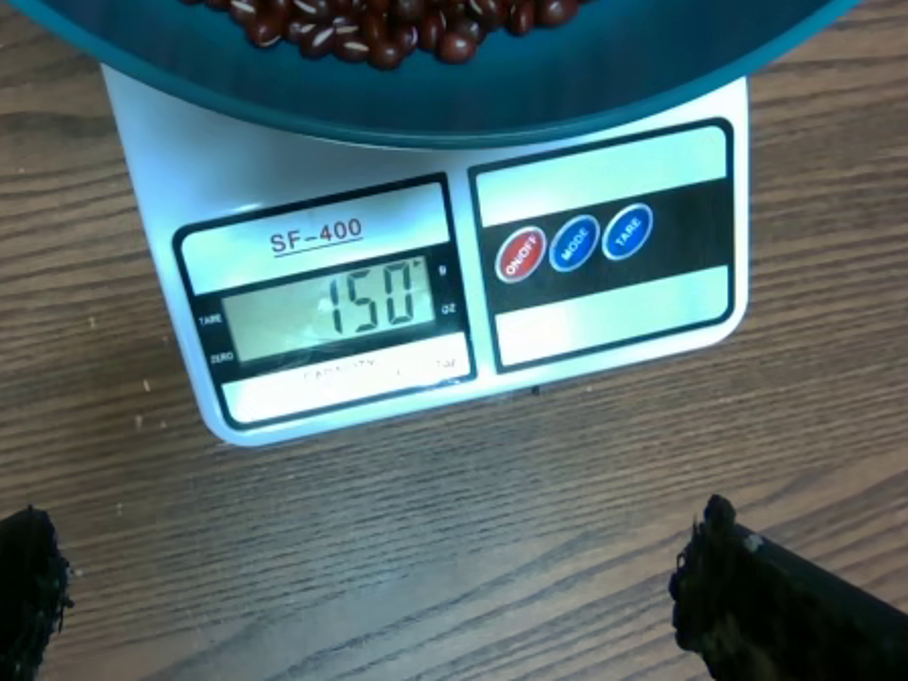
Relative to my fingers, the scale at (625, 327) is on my right.
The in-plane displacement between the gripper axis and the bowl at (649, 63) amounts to 4 centimeters right and 6 centimeters up.
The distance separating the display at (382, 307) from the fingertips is 9 centimeters.
